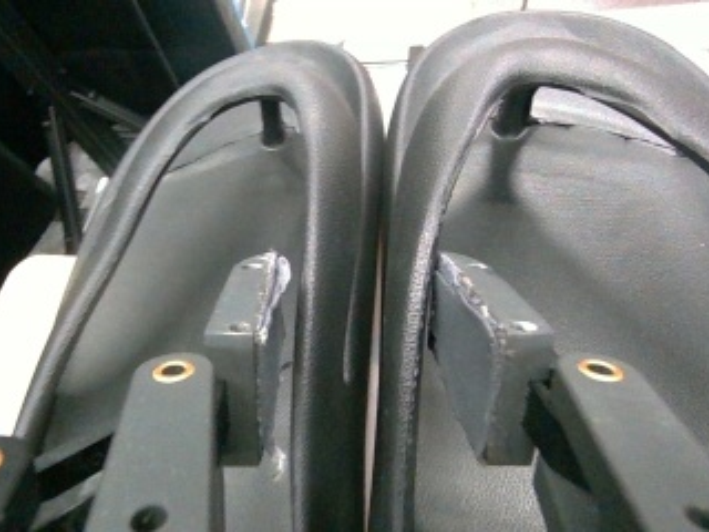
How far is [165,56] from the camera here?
1139 mm

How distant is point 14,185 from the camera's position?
115.3 centimetres

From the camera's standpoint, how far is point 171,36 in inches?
43.13

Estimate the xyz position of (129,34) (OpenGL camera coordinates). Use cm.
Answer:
(-52.9, 54.5, -108.8)

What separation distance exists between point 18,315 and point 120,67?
0.98 m

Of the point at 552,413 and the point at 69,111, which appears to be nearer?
the point at 552,413

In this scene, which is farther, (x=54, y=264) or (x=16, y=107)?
(x=16, y=107)

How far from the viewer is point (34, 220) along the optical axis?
121.3 centimetres

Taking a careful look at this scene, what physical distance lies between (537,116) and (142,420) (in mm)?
167

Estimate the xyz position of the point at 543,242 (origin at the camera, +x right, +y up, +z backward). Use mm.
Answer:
(62, 8, -162)

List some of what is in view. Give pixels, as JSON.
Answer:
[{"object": "soles", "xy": [625, 222]}]

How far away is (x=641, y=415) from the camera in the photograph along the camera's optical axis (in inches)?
2.59

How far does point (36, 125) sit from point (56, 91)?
0.13m

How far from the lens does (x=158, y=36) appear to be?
3.594 ft

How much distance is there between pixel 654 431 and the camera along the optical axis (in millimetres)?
63

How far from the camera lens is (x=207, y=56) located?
1.14 metres

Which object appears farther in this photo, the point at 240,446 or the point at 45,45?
the point at 45,45

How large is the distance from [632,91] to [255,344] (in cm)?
10.7
